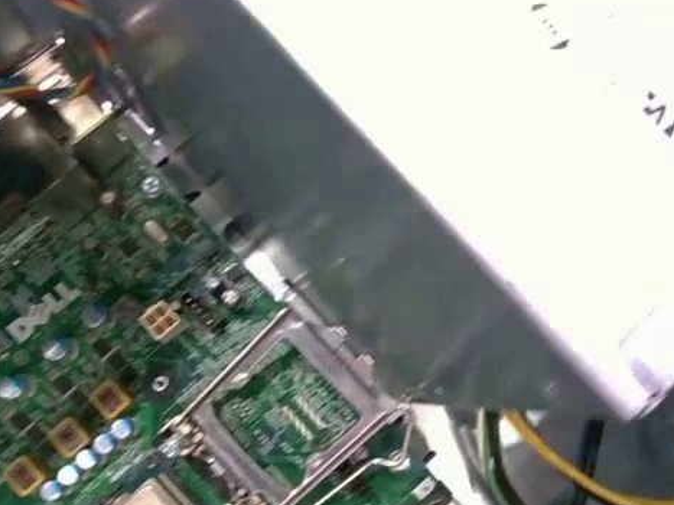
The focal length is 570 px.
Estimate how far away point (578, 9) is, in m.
0.07
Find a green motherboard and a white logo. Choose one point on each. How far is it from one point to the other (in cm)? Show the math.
Green motherboard: pixel (97, 302), depth ~ 20.0 cm
White logo: pixel (61, 297), depth ~ 20.0 cm
Difference across the image ~ 1.3 cm
Depth difference = 20.0 - 20.0 = 0.0 cm
Distance = sqrt(difference across the image**2 + depth difference**2) = sqrt(1.3**2 + 0.0**2) = 1.3 cm
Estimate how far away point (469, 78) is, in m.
0.07
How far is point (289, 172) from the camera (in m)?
0.11
